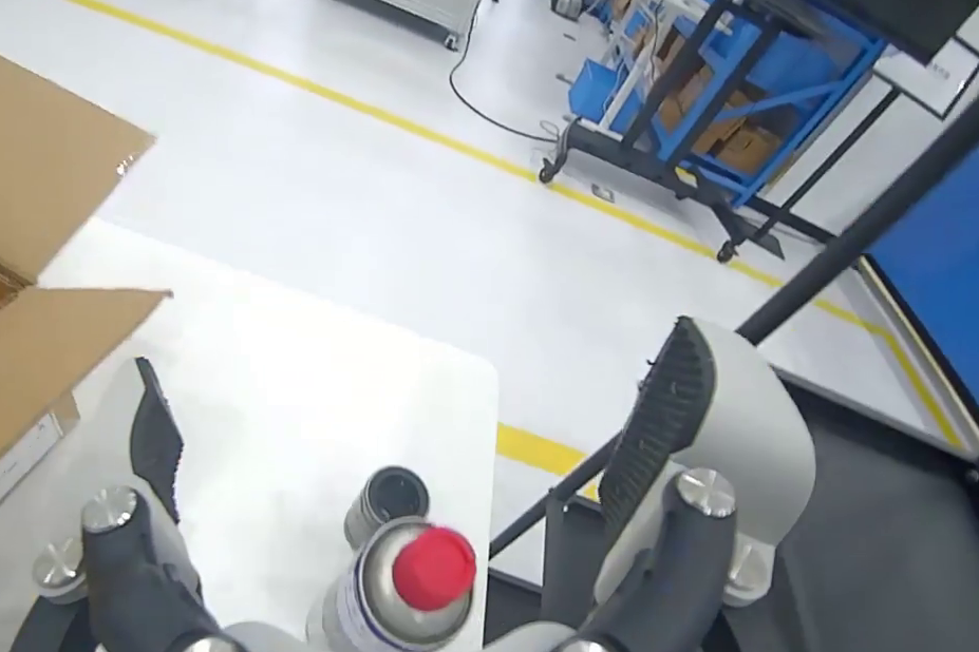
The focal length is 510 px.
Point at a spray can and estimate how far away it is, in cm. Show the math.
Location: (400, 599)
Edges: (351, 560), (449, 640)
Size in pixels = sqrt((449 - 351)^2 + (640 - 560)^2) = 127 px
Real size ≈ 6.4 cm
Distance from the camera = focal length * real size / size in pixels = 510 * 6.4 / 127 = 25.7 cm
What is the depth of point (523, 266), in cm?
192.1
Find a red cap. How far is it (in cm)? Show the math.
Location: (438, 564)
Edges: (402, 598), (467, 542)
Size in pixels = sqrt((467 - 402)^2 + (598 - 542)^2) = 86 px
Real size ≈ 4.0 cm
Distance from the camera = focal length * real size / size in pixels = 510 * 4.0 / 86 = 23.7 cm
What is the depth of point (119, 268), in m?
0.511
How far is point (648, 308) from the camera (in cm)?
199.7
